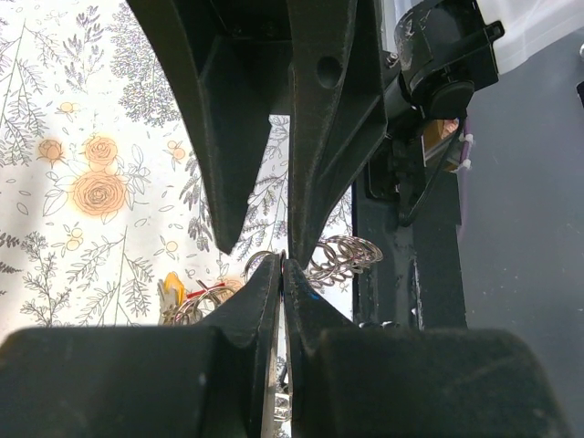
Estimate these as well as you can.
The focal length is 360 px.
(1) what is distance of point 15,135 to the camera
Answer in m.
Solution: about 0.301 m
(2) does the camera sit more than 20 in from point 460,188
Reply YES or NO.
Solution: NO
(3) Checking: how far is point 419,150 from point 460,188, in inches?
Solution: about 2.7 in
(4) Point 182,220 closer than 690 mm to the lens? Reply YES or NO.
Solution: YES
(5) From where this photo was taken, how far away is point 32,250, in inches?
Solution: about 10.9 in
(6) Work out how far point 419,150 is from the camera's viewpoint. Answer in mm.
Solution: about 400 mm
